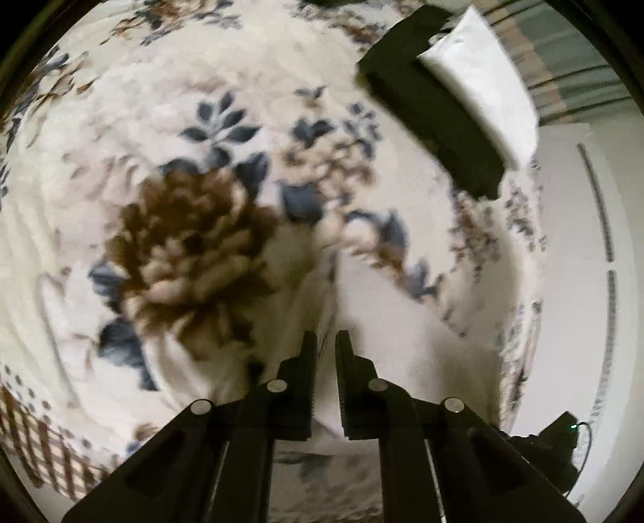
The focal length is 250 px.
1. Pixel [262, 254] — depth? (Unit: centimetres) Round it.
I'd say 19 cm.
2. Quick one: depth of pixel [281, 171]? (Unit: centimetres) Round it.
Somewhere near 20 cm.
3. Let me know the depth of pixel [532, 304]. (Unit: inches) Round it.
It's about 20 in away.
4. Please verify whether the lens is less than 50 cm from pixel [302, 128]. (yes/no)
yes
